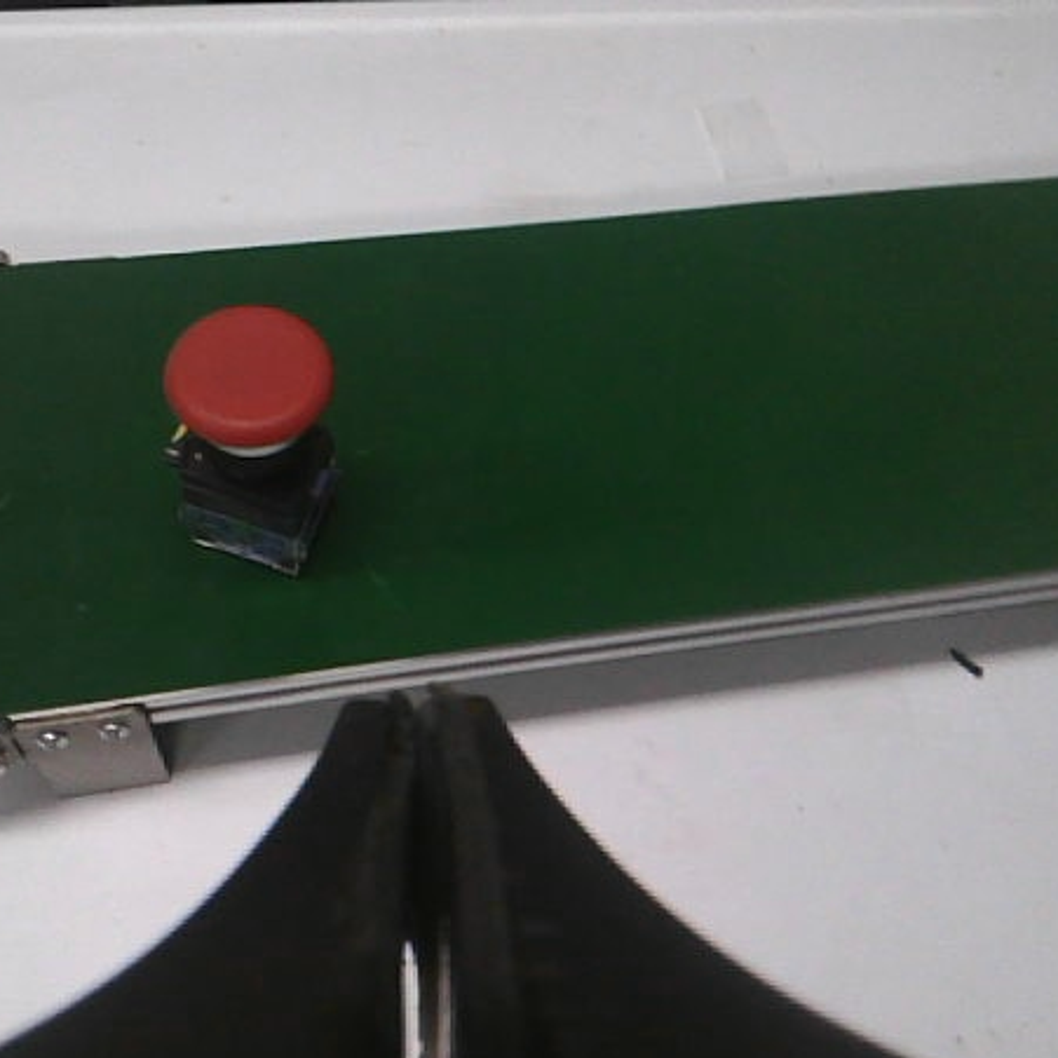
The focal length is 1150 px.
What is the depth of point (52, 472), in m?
0.326
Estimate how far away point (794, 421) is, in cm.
35.0
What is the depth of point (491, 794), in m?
0.096
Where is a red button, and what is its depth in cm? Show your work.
Location: (249, 374)
Opposite edges: (165, 376), (331, 376)
Apparent size = 331 - 165 = 166 px
Real size ≈ 3.7 cm
Distance = focal length * real size / apparent size = 1150 * 3.7 / 166 = 25.6 cm
